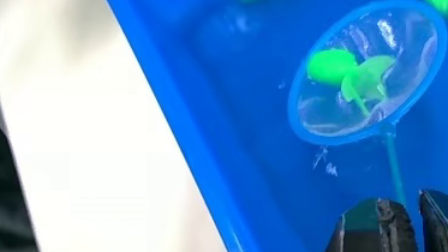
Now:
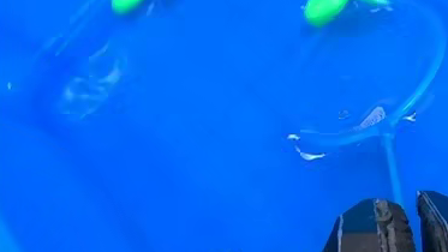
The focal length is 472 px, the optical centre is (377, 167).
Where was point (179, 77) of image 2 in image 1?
hidden
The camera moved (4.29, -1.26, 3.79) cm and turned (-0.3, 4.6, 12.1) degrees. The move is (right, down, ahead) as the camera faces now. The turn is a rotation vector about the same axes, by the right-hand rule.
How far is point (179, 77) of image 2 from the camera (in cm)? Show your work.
In image 1: hidden, so can't triangulate
Depth by eye ≈ 21.9 cm
